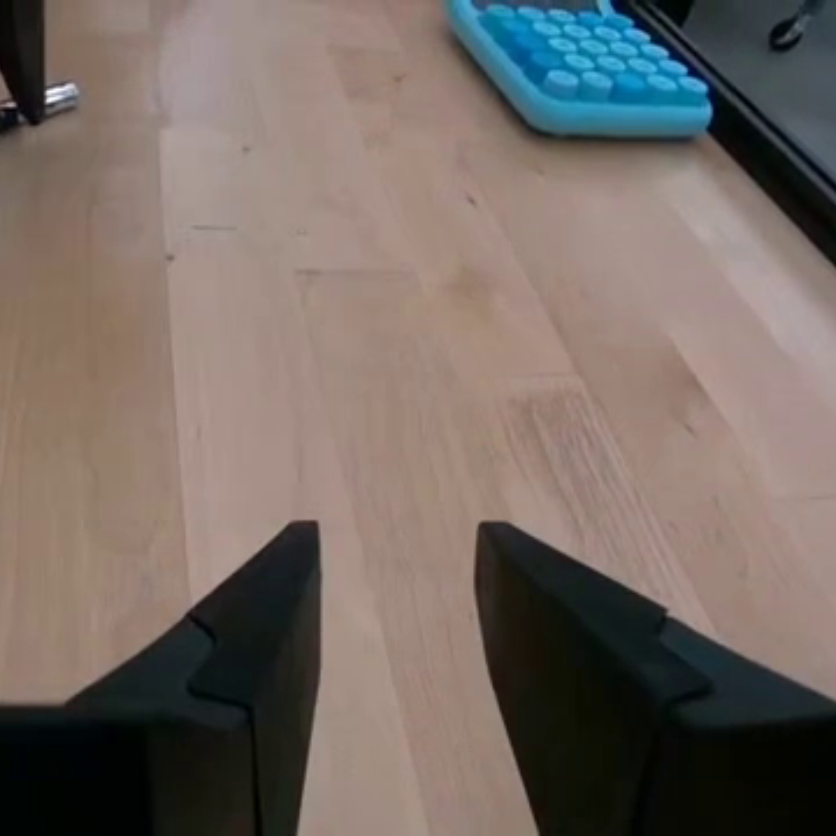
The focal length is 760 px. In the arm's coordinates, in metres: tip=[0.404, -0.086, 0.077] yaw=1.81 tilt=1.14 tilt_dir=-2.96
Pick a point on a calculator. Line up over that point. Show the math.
Calculator: at (581, 56)
Going straight down, the gripper lands at: (324, 756)
Gap right in the image ~ 0.123 m
Gap up in the image ~ 0.337 m
Image right, in the arm's axes = (cos(yaw), sin(yaw)) = (cos(1.81), sin(1.81)) = (-0.237, 0.972)
Image up, in the arm's axes = (-sin(yaw), cos(yaw)) = (-0.972, -0.237)
Move = gap right * image right + gap up * image up = 0.123 * (-0.237, 0.972) + 0.337 * (-0.972, -0.237) = (-0.357, 0.040) m
Goal = tip + move = (0.404, -0.086) + (-0.357, 0.040) = (0.047, -0.046) m
Distance to move = sqrt((-0.357)**2 + 0.040**2) = 0.359 m
Lined up before the move (within 0.02 m)? 0.359 >= 0.02, so no
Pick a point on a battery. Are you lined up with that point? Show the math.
Battery: at (63, 98)
Going straight down, the gripper lands at: (324, 756)
Gap right in the image ~ -0.119 m
Gap up in the image ~ 0.261 m
Image right, in the arm's axes = (cos(yaw), sin(yaw)) = (cos(1.81), sin(1.81)) = (-0.237, 0.972)
Image up, in the arm's axes = (-sin(yaw), cos(yaw)) = (-0.972, -0.237)
Move = gap right * image right + gap up * image up = -0.119 * (-0.237, 0.972) + 0.261 * (-0.972, -0.237) = (-0.225, -0.178) m
Goal = tip + move = (0.404, -0.086) + (-0.225, -0.178) = (0.179, -0.264) m
Distance to move = sqrt((-0.225)**2 + (-0.178)**2) = 0.287 m
Lined up (within 0.02 m)? 0.287 >= 0.02, so no
